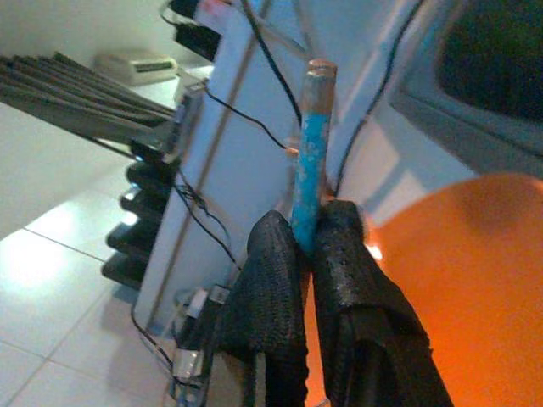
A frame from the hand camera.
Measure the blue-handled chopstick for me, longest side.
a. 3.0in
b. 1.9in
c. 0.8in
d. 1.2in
b
